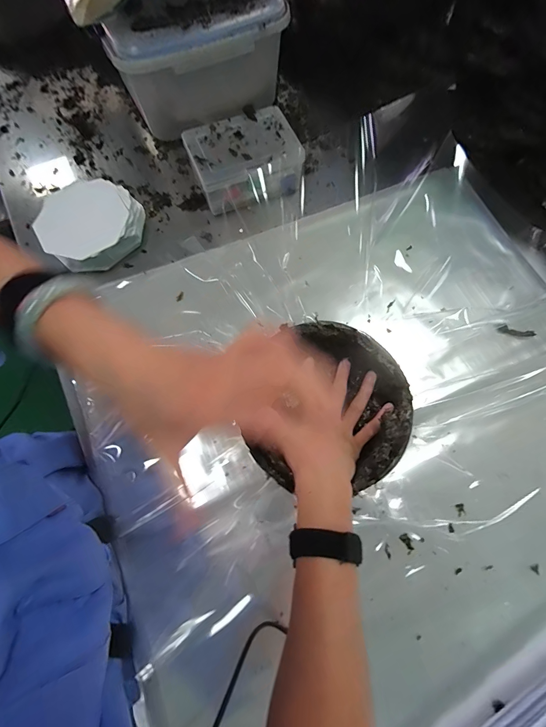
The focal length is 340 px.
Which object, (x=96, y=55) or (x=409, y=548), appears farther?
(x=96, y=55)

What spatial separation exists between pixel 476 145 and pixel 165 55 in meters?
0.554

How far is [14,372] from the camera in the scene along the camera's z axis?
488mm

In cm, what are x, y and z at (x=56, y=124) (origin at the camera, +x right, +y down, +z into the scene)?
(-43.5, -48.3, 67.8)

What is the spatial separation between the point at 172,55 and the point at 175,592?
2.577 feet

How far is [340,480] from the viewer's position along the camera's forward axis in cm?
32.5

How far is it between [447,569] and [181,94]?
0.841 meters

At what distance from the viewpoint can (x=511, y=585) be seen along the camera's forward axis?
402 millimetres

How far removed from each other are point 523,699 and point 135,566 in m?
0.453

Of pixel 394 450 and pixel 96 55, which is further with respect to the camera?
pixel 96 55

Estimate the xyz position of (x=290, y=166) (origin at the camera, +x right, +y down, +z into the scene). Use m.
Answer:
(0.031, -0.343, 0.584)

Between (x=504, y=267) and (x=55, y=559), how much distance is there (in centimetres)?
68.6

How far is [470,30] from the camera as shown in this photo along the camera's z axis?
0.529 meters

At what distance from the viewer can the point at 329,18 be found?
655 millimetres

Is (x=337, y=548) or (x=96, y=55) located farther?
(x=96, y=55)

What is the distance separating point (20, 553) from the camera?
8.42 inches

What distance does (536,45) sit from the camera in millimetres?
471

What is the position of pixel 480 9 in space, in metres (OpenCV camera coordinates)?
(0.306, -0.523, 0.497)

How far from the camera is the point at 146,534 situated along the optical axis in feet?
1.448

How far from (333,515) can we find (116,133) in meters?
0.797

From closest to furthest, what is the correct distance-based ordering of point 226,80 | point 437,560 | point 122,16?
point 437,560 < point 122,16 < point 226,80

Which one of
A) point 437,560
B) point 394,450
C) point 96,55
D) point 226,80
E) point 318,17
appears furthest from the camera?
point 96,55

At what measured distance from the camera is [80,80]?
727 mm
